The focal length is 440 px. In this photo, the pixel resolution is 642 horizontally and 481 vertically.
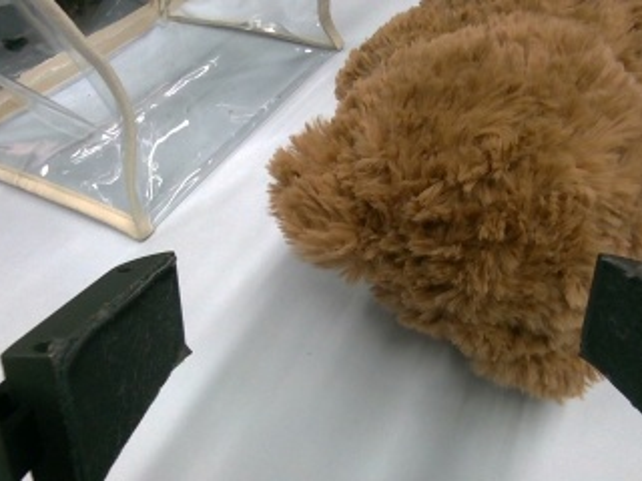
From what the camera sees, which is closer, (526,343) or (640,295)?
(640,295)

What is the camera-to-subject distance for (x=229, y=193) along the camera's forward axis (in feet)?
0.937

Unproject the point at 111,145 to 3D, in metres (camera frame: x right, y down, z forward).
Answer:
(-0.156, -0.071, 0.330)

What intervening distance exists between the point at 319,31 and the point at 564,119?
0.315 metres

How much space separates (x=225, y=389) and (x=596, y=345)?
0.165 meters

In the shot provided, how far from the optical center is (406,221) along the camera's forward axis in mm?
131

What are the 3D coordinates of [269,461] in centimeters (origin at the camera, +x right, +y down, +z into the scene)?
(-2.1, 9.3, 18.2)

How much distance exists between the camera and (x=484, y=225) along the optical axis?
11.7cm

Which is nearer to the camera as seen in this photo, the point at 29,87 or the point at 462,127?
the point at 462,127

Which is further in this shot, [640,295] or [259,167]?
[259,167]

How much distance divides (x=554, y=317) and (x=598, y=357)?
0.171ft

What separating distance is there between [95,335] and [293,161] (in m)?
0.108

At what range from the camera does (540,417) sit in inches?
7.08

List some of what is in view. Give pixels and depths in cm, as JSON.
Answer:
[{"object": "teddy bear", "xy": [508, 191], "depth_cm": 11.4}]

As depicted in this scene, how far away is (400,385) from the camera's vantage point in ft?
0.641

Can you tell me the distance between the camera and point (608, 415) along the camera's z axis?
0.582ft

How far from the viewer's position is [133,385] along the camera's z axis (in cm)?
7.2

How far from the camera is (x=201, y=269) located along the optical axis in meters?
0.249
